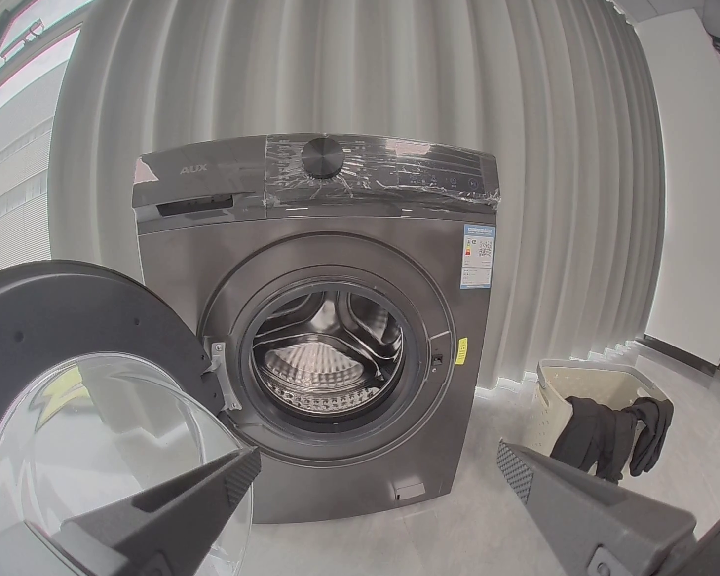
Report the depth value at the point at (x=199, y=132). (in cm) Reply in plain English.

In camera coordinates, the point at (x=199, y=132) has a depth of 63.6 cm.

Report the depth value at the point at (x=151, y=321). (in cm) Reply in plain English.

In camera coordinates, the point at (x=151, y=321) has a depth of 24.5 cm.

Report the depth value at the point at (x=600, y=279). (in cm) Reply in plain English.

In camera coordinates, the point at (x=600, y=279) has a depth of 111.7 cm.

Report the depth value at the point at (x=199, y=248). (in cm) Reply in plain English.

In camera coordinates, the point at (x=199, y=248) has a depth of 34.6 cm.

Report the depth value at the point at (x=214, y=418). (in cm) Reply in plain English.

In camera coordinates, the point at (x=214, y=418) has a depth of 24.7 cm.

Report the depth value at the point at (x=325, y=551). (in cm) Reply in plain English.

In camera coordinates, the point at (x=325, y=551) has a depth of 41.9 cm.

